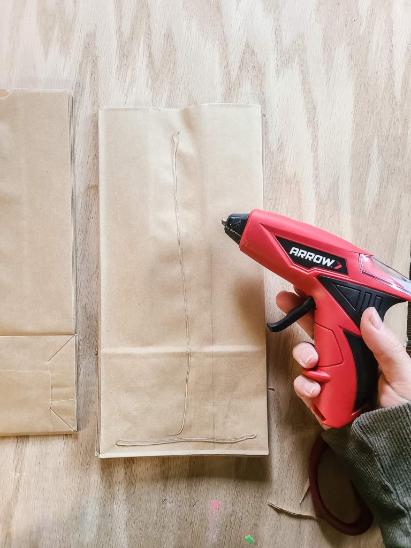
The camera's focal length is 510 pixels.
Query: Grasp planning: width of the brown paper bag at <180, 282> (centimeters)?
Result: Approximately 12.7 cm
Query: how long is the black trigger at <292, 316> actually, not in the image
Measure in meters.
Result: Approximately 0.040 m
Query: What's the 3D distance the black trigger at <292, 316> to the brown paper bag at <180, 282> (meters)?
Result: Approximately 0.094 m
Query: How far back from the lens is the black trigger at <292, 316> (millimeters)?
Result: Approximately 382 mm
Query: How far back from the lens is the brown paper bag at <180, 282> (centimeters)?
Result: Approximately 41.2 cm
